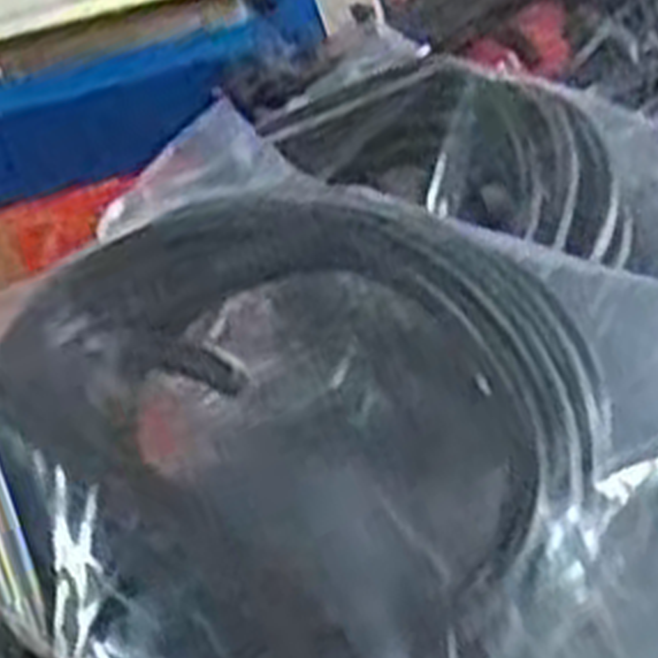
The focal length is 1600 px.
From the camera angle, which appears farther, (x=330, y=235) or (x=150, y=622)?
(x=330, y=235)

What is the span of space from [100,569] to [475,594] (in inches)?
5.17

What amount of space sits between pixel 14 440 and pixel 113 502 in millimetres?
49

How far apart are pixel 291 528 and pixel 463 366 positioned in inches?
5.44

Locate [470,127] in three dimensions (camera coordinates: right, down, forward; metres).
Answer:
(0.066, -0.094, 0.758)

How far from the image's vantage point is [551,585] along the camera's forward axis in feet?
1.76

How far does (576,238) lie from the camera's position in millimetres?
671

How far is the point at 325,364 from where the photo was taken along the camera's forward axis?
67.5cm

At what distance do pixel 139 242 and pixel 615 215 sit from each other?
201mm

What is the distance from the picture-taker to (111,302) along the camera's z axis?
638 millimetres

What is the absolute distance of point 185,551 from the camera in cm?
57.5

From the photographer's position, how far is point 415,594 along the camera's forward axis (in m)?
0.55

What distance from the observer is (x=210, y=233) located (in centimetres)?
64.9

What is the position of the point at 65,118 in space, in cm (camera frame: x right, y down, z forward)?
(-15.9, -12.6, 98.5)

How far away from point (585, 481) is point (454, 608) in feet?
0.21

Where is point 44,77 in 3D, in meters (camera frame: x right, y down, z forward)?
(-0.167, -0.147, 0.958)

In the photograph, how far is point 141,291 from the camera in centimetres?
64.0

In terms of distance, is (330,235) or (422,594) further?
(330,235)

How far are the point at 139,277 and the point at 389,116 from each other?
18.4 centimetres

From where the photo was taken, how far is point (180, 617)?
559mm
